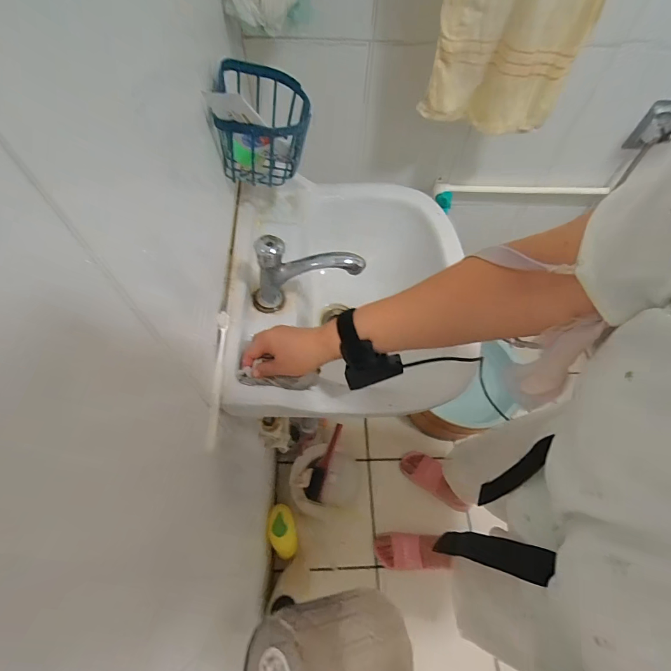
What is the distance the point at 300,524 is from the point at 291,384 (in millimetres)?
857

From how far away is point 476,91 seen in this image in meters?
0.704

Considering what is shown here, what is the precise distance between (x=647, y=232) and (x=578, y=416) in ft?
0.438

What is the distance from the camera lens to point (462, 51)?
0.648 m

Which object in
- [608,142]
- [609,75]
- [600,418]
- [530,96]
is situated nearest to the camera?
[600,418]

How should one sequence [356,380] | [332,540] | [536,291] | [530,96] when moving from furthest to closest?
[332,540] > [530,96] > [356,380] > [536,291]

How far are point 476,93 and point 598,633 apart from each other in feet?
2.660

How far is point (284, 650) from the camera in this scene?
0.249 metres

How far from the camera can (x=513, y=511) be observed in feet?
1.357

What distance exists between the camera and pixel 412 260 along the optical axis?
703 mm

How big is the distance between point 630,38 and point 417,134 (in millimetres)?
443

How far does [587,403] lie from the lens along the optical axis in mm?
266

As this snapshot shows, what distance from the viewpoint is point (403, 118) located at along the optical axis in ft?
2.936

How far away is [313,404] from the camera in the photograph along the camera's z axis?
1.624 feet

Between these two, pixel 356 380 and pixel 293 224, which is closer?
pixel 356 380

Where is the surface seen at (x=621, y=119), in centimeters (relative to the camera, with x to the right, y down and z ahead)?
(68.8, -51.8, 88.9)

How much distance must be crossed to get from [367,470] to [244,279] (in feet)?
2.893

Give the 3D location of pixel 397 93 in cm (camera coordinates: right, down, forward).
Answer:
(14.1, -54.9, 83.9)

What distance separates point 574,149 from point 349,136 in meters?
0.583

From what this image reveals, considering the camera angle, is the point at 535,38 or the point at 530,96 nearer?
the point at 535,38

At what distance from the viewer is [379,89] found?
826 mm

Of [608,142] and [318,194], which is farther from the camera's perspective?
[608,142]

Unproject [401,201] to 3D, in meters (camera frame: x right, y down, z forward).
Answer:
(0.129, -0.261, 0.719)
